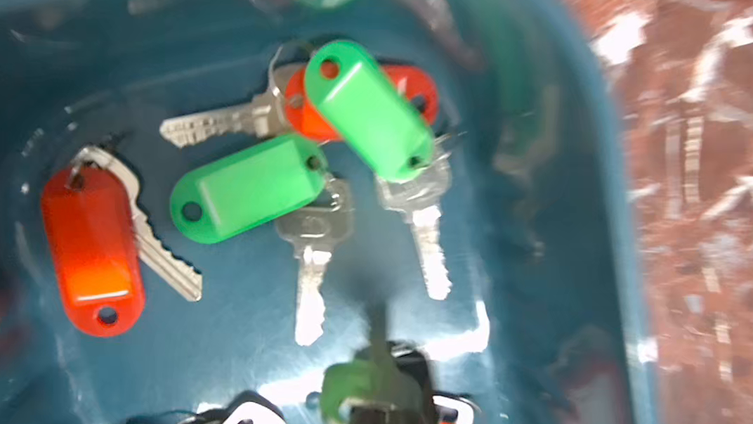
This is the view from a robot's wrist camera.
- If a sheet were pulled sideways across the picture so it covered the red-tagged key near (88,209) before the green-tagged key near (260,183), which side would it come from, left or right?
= left
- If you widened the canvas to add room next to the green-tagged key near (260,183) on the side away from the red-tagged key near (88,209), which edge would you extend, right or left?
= right
